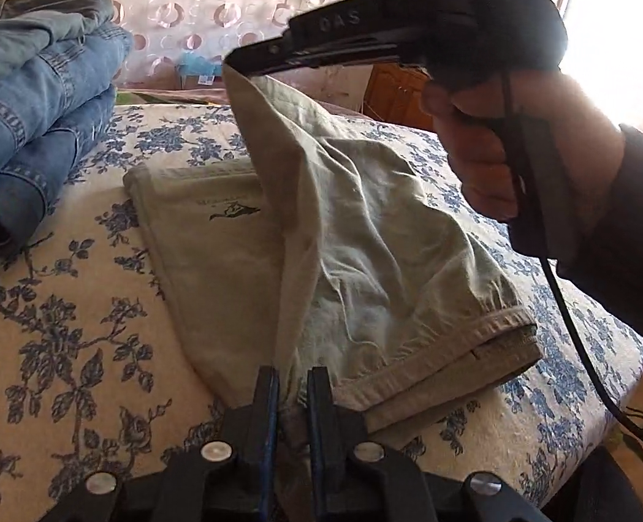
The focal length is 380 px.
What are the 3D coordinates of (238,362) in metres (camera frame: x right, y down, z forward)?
(-0.036, 0.044, 0.158)

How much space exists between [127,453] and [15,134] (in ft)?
0.578

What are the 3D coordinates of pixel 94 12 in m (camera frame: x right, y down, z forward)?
(-0.186, -0.216, 0.224)

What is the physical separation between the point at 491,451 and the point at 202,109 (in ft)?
1.408

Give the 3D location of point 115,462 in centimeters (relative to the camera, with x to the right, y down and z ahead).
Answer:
(-7.6, 7.5, 11.0)

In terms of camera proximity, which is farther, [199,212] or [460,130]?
[199,212]

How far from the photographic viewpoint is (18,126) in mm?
149

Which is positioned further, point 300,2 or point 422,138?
point 300,2

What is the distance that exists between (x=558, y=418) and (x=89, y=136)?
0.389m

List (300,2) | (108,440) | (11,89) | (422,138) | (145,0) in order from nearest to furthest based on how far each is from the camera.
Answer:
(108,440)
(11,89)
(422,138)
(145,0)
(300,2)

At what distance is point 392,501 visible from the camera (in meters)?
0.060

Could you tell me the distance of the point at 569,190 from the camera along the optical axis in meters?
0.151

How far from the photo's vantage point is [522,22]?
11.4cm

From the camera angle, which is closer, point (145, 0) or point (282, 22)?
point (145, 0)

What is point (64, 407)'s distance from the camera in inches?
4.65

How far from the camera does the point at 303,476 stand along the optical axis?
0.121m

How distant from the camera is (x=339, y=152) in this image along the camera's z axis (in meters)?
0.275

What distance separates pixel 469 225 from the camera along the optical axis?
34.6 centimetres

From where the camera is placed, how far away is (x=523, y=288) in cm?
28.8

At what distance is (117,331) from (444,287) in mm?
166

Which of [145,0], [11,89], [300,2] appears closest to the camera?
[11,89]

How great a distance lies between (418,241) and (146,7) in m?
1.999

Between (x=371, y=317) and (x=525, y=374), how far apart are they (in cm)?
11.9
